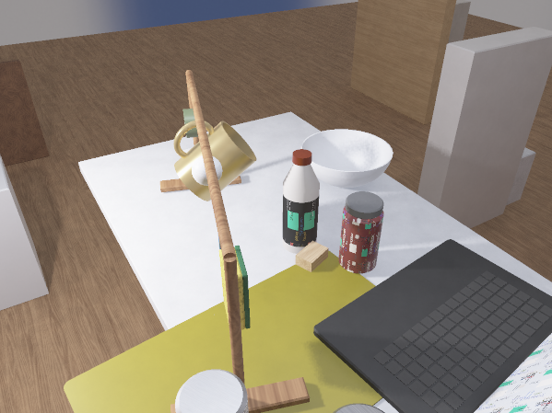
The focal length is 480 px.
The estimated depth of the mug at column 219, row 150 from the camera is 71.0 cm.
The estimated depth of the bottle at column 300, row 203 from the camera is 74.4 cm.
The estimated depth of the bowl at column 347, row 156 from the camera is 105.1 cm.
